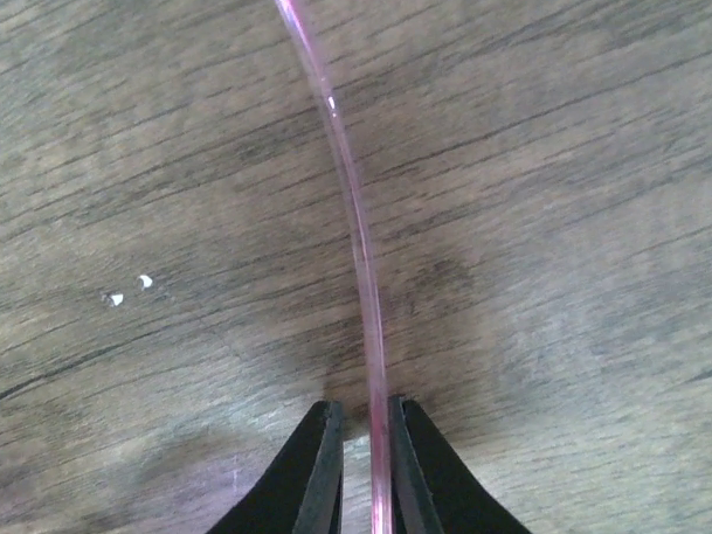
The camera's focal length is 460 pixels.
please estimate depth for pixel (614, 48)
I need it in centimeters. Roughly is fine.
Roughly 8 centimeters.
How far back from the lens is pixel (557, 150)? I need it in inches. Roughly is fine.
Roughly 3 inches.
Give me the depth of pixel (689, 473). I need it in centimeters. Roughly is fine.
Roughly 10 centimeters.
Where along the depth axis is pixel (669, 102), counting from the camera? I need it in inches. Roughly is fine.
Roughly 3 inches.
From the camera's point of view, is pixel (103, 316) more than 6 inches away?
No.
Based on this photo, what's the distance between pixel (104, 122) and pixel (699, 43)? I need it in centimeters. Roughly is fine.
Roughly 11 centimeters.
